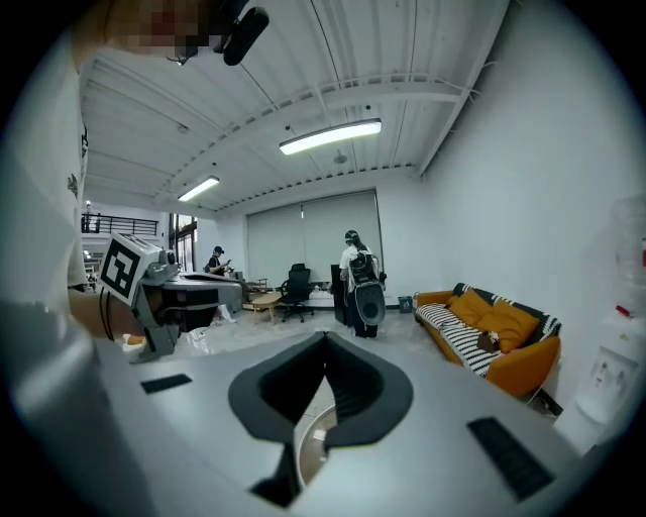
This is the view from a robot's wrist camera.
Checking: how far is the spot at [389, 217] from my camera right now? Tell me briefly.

About 3.08 metres.

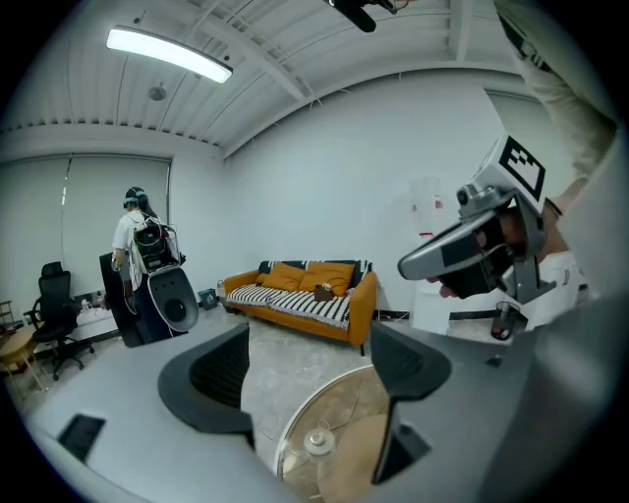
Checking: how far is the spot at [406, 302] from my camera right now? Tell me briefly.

About 1.41 metres.

